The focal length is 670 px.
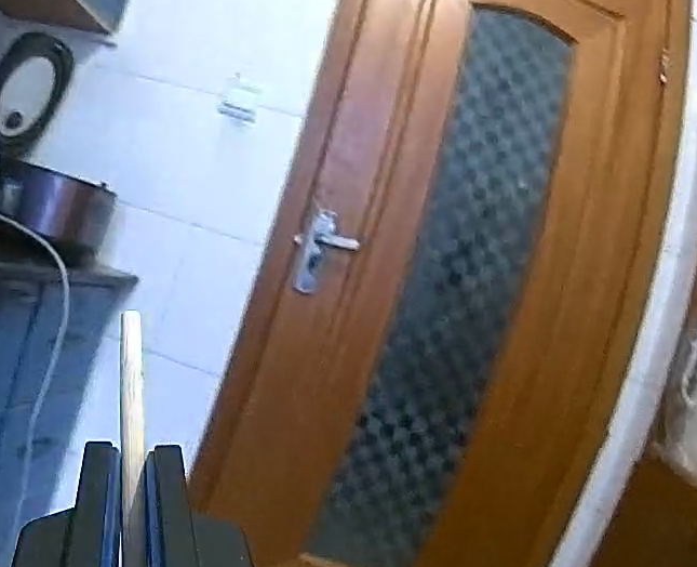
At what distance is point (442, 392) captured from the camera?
1429 millimetres

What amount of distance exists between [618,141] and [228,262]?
948 mm

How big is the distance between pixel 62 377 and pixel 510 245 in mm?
988

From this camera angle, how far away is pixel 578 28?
57.03 inches

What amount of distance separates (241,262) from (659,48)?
1154 millimetres

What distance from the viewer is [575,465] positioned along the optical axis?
1427 mm

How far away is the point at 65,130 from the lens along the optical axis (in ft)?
4.694

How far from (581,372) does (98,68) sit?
130.8cm

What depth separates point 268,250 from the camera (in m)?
1.415

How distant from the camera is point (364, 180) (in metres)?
1.422

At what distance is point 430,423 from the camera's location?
1.429 metres

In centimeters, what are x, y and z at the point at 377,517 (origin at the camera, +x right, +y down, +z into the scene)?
(8.5, 50.9, 142.2)

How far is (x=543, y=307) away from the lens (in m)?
1.436

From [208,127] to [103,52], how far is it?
325mm

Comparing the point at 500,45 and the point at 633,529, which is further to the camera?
the point at 500,45

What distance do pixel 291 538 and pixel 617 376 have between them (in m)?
0.817

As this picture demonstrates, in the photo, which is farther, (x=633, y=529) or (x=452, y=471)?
(x=452, y=471)

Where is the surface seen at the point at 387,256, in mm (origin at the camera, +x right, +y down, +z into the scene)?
(84, -55, 1422)

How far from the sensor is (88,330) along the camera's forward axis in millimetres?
1303

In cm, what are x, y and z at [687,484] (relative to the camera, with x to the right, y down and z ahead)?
(64.9, 34.6, 107.7)
